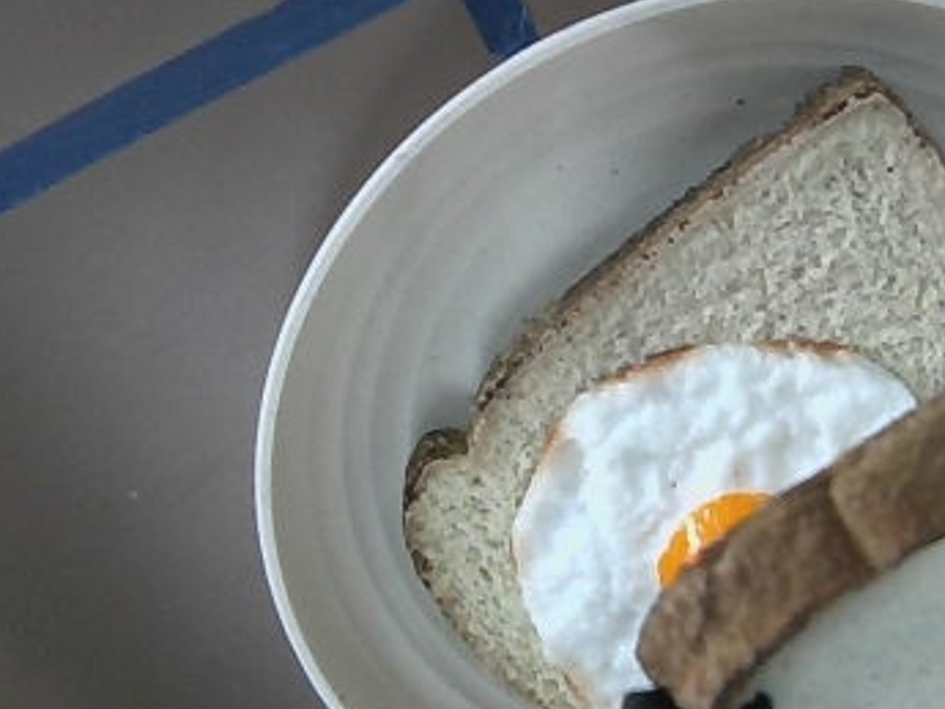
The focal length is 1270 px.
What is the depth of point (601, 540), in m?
0.249
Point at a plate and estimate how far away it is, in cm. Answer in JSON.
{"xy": [582, 135], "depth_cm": 22.8}
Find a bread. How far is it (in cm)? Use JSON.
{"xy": [880, 598], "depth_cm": 15.3}
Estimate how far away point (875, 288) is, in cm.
24.0
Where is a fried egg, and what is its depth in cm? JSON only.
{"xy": [686, 442], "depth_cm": 24.1}
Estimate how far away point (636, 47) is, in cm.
21.6
